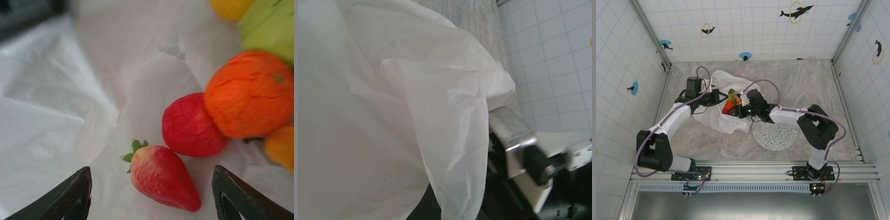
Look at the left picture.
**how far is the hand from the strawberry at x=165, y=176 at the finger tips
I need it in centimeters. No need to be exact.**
6

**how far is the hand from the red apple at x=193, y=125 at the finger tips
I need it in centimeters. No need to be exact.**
7

